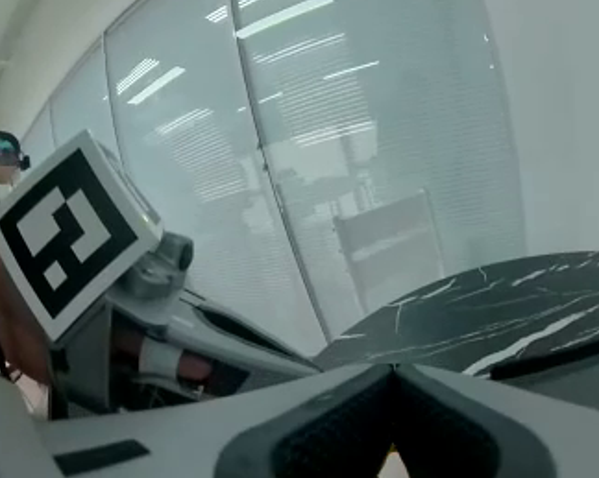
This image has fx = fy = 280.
Would pixel column 586, row 242 be more than 50 centimeters from the camera in this shot? Write 1 for yes and 0 for no.
1
Pixel column 200, row 128 from pixel column 280, row 220, distance?
Looks like 66.6 centimeters.
Check: pixel column 280, row 220 nearer than 300 centimeters to camera? Write 1 for yes and 0 for no.
1
i need the depth for pixel column 355, row 126
Estimated at 112.4 centimeters.
What distance is pixel column 318, row 299 from the camera at?
Roughly 150.1 centimeters from the viewpoint.
Pixel column 200, row 128 vs pixel column 557, row 299, which is nearer the lens?
Looks like pixel column 557, row 299.
What's the camera's distance to pixel column 540, row 45?
63.4 centimeters from the camera.
